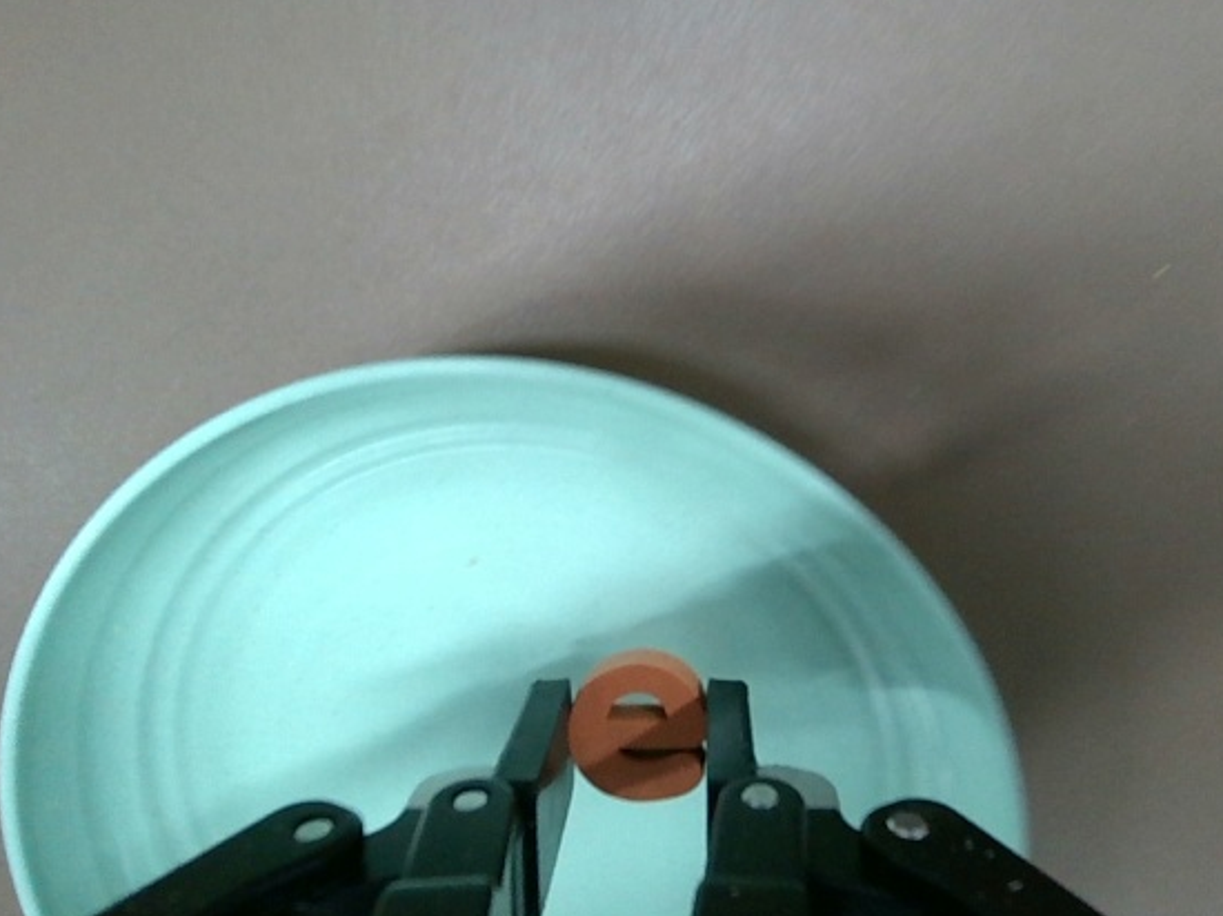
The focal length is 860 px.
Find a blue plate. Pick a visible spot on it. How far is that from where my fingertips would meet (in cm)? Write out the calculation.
Where the fingertips would meet: at (635, 731), depth ≈ 16.4 cm
Blue plate: at (314, 608), depth ≈ 17.8 cm
Forward = object depth − fingertip depth = 17.8 − 16.4 = 1.4 cm
Right of the fingertips ≈ -6.8 cm
Down from the fingertips ≈ -2.0 cm
Distance = √(forward² + right² + down²) = √(1.4² + (-6.8)² + (-2.0)²) = 7.2 cm
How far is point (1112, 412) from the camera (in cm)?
16.5
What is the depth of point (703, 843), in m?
0.183
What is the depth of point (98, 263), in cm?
17.2
